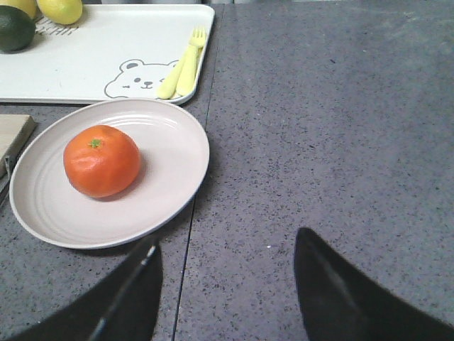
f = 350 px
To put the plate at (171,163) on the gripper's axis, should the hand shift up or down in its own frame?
In the gripper's frame, the vertical direction toward the plate at (171,163) is down.
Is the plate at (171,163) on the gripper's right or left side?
For alignment with the plate at (171,163), the direction of travel is left.
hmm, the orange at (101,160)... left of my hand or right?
The orange at (101,160) is positioned to the gripper's left.
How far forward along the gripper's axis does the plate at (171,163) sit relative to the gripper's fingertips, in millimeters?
Moving straight along its axis, the tool tip reaches the level of the plate at (171,163) after 252 mm.
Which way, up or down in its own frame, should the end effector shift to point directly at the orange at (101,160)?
To aim directly at the orange at (101,160), the end effector must shift, in its own frame, down.
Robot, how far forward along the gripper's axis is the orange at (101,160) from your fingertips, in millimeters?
Along the tool axis, the orange at (101,160) sits beyond the tool tip by 211 mm.
